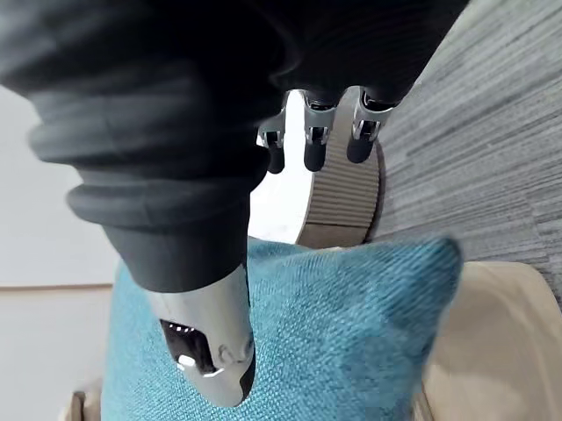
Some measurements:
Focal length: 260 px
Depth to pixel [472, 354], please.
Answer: 274 millimeters
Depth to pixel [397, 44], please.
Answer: 62 millimeters
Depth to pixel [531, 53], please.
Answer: 495 millimeters
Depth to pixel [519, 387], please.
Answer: 291 millimeters
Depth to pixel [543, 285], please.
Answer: 436 millimeters
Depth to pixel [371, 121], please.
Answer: 150 millimeters
